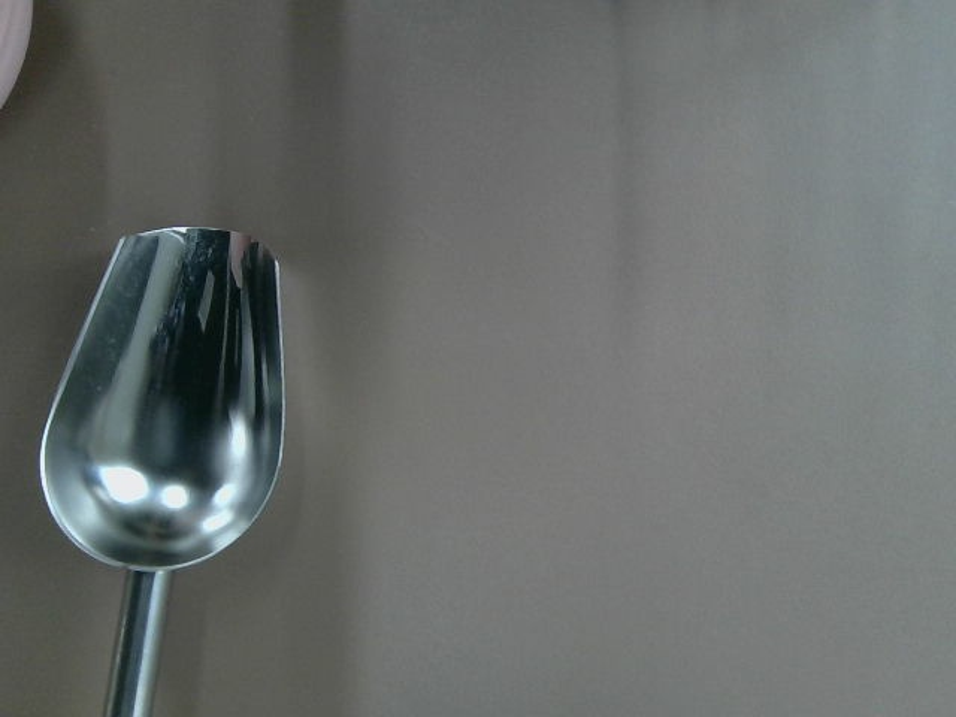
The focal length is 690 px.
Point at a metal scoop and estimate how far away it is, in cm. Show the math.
Pixel: (160, 451)
Endpoints: (47, 429), (262, 506)
Size in pixels = √((262 − 47)² + (506 − 429)²) = 228 px
Actual size ≈ 9.5 cm
Depth = focal length × actual size ÷ size in pixels = 690 × 9.5 ÷ 228 = 28.8 cm
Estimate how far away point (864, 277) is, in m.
0.333
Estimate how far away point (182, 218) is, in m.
0.323
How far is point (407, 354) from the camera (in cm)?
32.8
